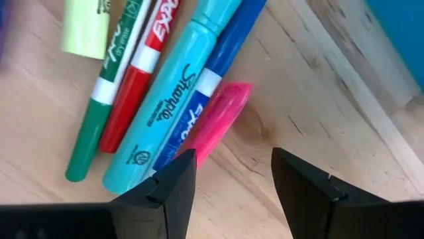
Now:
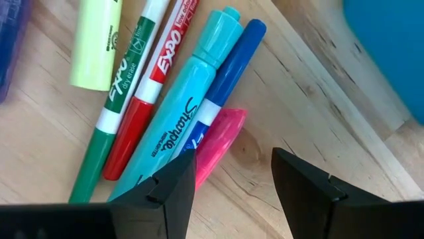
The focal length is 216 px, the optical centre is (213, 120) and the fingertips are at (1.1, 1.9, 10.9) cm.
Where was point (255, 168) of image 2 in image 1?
[257, 143]
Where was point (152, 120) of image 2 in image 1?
[149, 90]
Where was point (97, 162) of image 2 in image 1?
[94, 134]
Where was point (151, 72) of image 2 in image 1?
[146, 38]
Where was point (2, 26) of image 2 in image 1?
out of view
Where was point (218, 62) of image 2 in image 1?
[219, 28]
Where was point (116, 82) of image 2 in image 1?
[110, 49]
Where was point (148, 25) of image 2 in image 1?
out of view
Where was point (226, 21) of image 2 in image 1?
out of view
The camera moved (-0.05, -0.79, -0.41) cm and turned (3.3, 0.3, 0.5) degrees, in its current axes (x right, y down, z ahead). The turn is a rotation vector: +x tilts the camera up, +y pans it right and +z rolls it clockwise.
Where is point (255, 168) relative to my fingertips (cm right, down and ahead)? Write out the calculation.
In image 1: (257, 143)
Lens distortion: small
Corrected for the turn = (257, 143) rotated by (-3.3, -0.3, -0.5) degrees = (256, 155)
Shift in y = 155 - 168 = -13 px
Pixels from centre = 155 - 120 = 35 px
Depth = (focal length × move down - pixels from centre × move ahead) / shift = (216 × (-0.79) - 35 × (-0.41)) / (-13) = (-170.64 - (-14.35)) / (-13) = -156.29 / (-13) = 12.0 cm
Right of the camera = (x - centre x) × depth / focal length = (255 - 213) × 12.0 / 216 = 2.3 cm
Down from the camera = (y - centre y) × depth / focal length = (168 - 120) × 12.0 / 216 = 2.7 cm
From the fingertips = (right, down, depth) - fingertips = (2.3, 2.7, 12.0) - (1.1, 1.9, 10.9) = (1.2, 0.8, 1.1) cm
Would closing now pinch that exact spot? maybe
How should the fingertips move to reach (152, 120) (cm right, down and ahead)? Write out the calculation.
In image 1: (149, 90)
Lens distortion: small
Corrected for the turn = (149, 90) rotated by (-3.3, -0.3, -0.5) degrees = (148, 103)
Shift in y = 103 - 120 = -17 px
Pixels from centre = 103 - 120 = -17 px
Depth = (focal length × move down - pixels from centre × move ahead) / shift = (216 × (-0.79) - (-17) × (-0.41)) / (-17) = (-170.64 - 6.97) / (-17) = -177.61 / (-17) = 10.4 cm
Right of the camera = (x - centre x) × depth / focal length = (152 - 213) × 10.4 / 216 = -2.9 cm
Down from the camera = (y - centre y) × depth / focal length = (120 - 120) × 10.4 / 216 = 0.0 cm
From the fingertips = (right, down, depth) - fingertips = (-2.9, 0.0, 10.4) - (1.1, 1.9, 10.9) = (-4.0, -1.9, -0.5) cm
Would closing now pinch that exact spot? no
